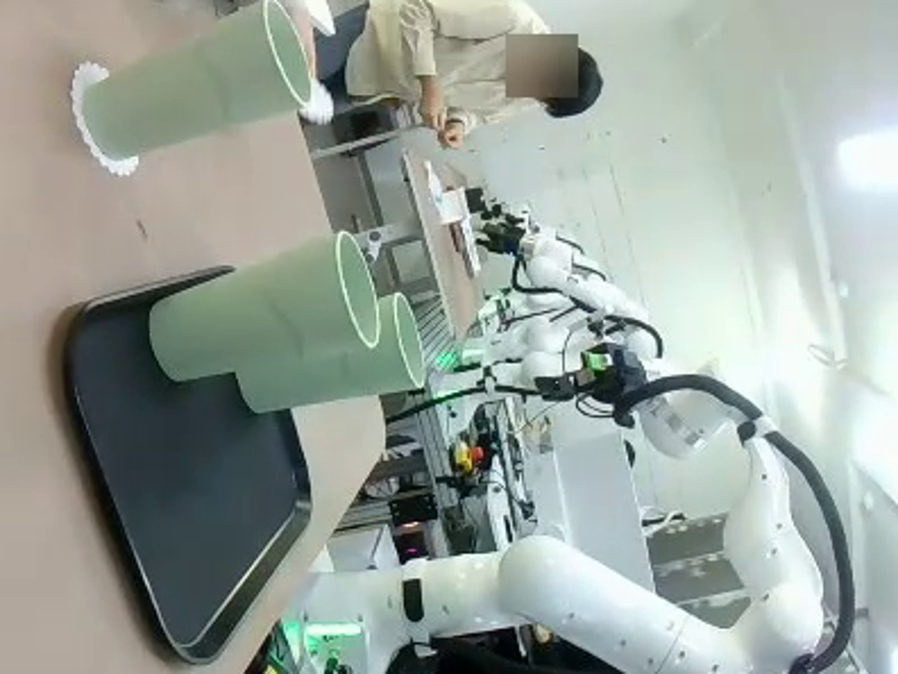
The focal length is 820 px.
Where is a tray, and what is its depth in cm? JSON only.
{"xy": [193, 489], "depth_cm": 62.1}
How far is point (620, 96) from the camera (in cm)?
468.5
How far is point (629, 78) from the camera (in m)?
4.630
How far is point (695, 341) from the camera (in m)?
5.022
